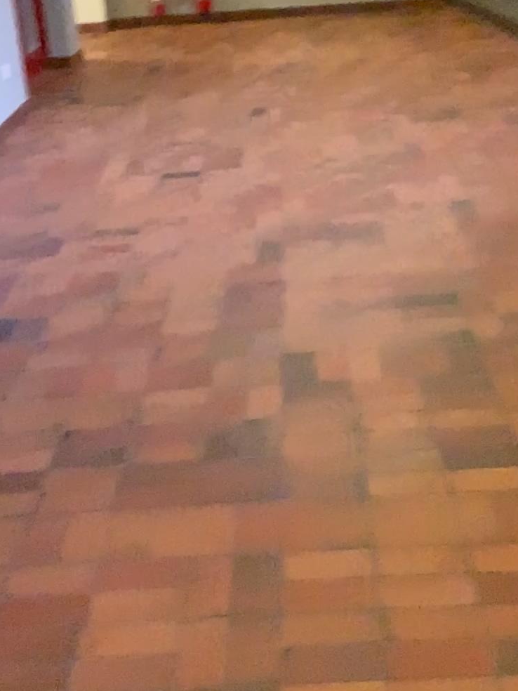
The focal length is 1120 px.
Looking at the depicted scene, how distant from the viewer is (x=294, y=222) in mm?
4600

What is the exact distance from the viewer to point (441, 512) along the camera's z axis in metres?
2.66

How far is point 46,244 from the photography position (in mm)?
4553

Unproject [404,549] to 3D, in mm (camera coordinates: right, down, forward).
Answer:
(323, 447, 2538)

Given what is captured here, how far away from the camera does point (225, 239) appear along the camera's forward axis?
4.48m

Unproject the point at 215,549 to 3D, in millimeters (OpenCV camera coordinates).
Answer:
(-99, 455, 2585)

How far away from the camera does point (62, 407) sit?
10.7ft

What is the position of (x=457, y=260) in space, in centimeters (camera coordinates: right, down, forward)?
(73, -32, 410)

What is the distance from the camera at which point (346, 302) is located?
3.82 m

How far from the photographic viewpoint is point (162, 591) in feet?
8.04

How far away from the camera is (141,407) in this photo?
324 cm

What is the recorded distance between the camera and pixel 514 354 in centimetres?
338
